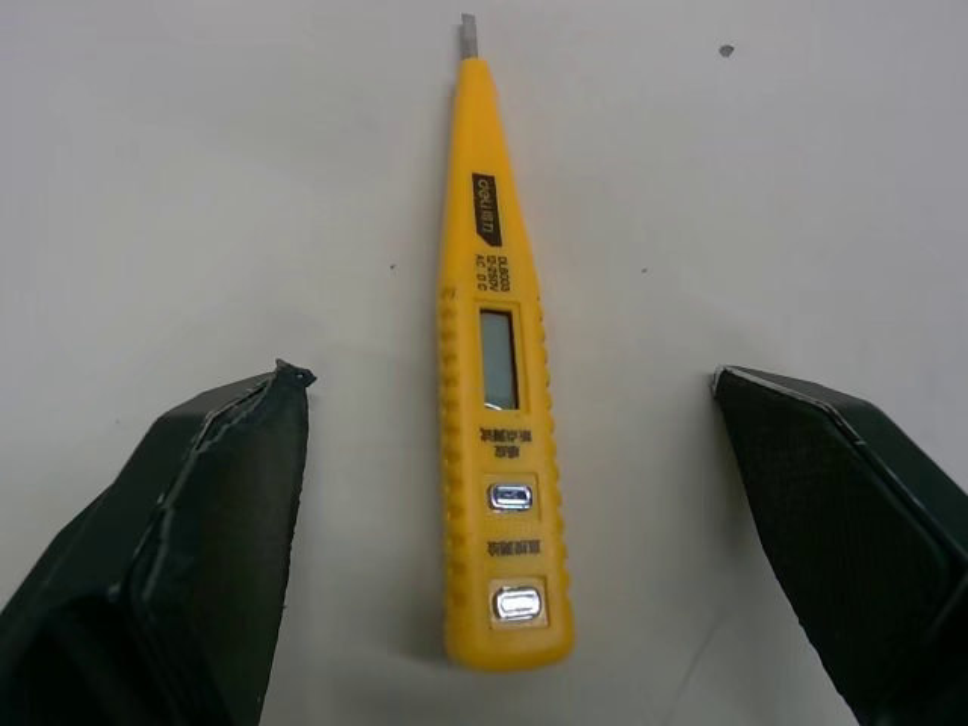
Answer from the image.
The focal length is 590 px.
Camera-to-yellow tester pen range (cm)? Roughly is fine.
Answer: 9 cm
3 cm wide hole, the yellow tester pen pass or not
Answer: Yes
